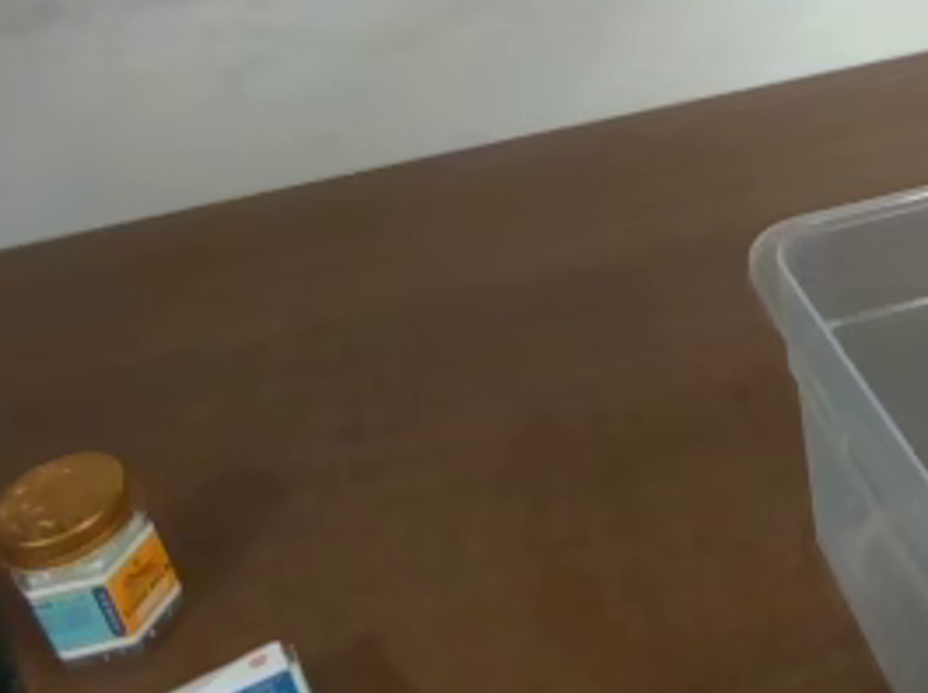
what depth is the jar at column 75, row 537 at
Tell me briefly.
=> 31.3cm or so.
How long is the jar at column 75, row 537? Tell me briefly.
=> 5.9cm.
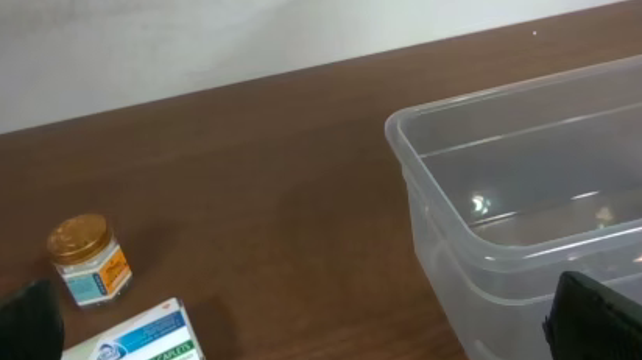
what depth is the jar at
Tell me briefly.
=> 31.4cm or so.
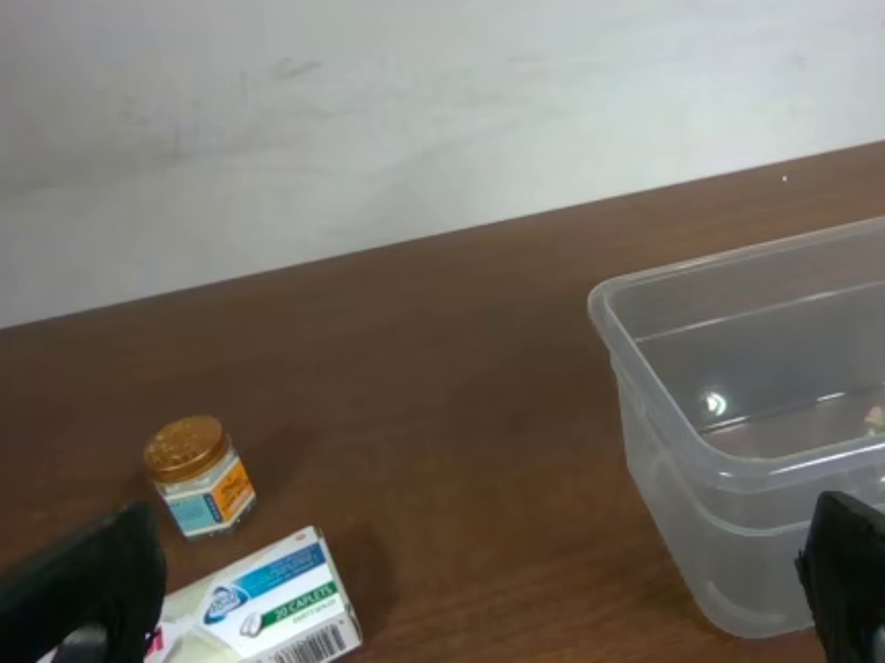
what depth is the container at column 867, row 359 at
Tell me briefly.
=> 34.5cm or so.
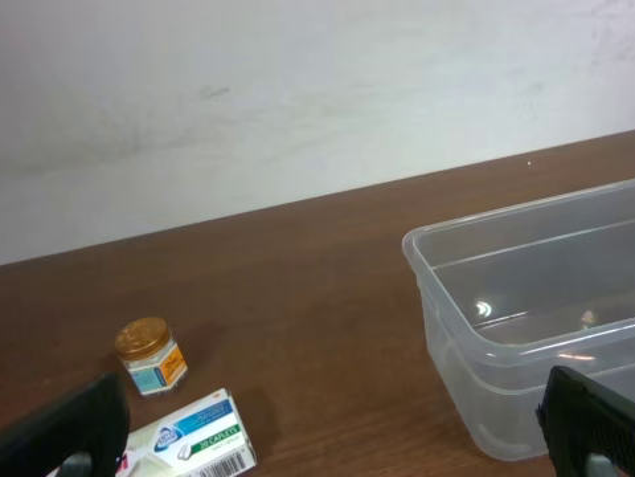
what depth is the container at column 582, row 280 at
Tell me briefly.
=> 34.5cm or so.
